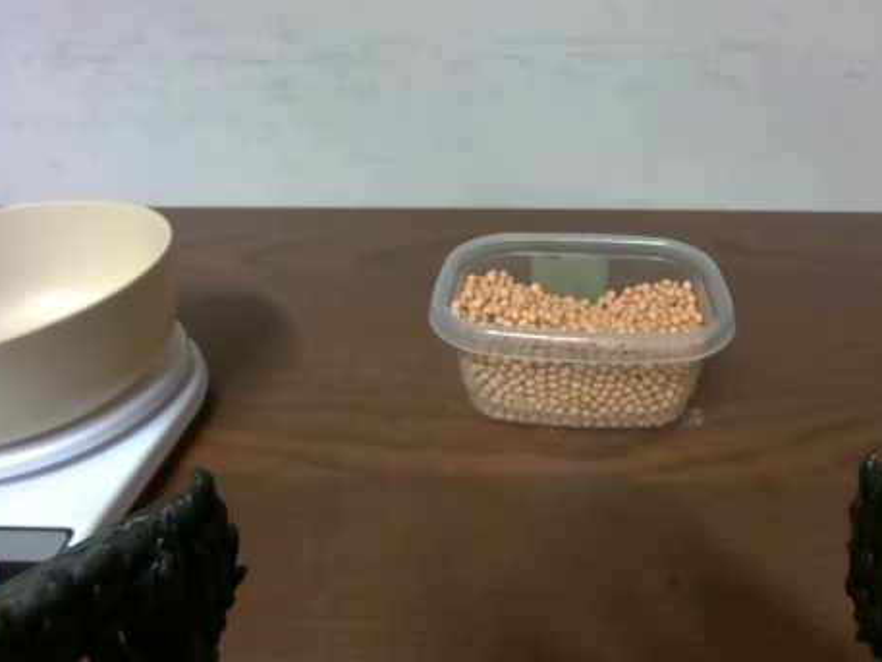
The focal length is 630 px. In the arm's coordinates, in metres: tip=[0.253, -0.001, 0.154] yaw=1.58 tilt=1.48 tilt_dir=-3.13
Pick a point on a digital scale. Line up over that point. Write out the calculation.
Digital scale: pixel (18, 498)
Spot straight below the gripper: below the image
Offset right in the image ≈ -0.233 m
Offset up in the image ≈ 0.133 m
Image right, in the arm's axes = (cos(yaw), sin(yaw)) = (cos(1.58), sin(1.58)) = (-0.009, 1.000)
Image up, in the arm's axes = (-sin(yaw), cos(yaw)) = (-1.000, -0.009)
Move = offset right × image right + offset up × image up = -0.233 × (-0.009, 1.000) + 0.133 × (-1.000, -0.009) = (-0.131, -0.234) m
Goal = tip + move = (0.253, -0.001) + (-0.131, -0.234) = (0.122, -0.235) m
Length of the move = √((-0.131)² + (-0.234)²) = 0.268 m
Lined up before moving (within 0.02 m)? 0.268 ≥ 0.02, so no
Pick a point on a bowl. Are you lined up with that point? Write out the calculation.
Bowl: pixel (43, 275)
Spot straight below the gripper: below the image
Offset right in the image ≈ -0.291 m
Offset up in the image ≈ 0.263 m
Image right, in the arm's axes = (cos(yaw), sin(yaw)) = (cos(1.58), sin(1.58)) = (-0.009, 1.000)
Image up, in the arm's axes = (-sin(yaw), cos(yaw)) = (-1.000, -0.009)
Move = offset right × image right + offset up × image up = -0.291 × (-0.009, 1.000) + 0.263 × (-1.000, -0.009) = (-0.260, -0.293) m
Goal = tip + move = (0.253, -0.001) + (-0.260, -0.293) = (-0.007, -0.294) m
Length of the move = √((-0.260)² + (-0.293)²) = 0.392 m
Lined up (within 0.02 m)? 0.392 ≥ 0.02, so no
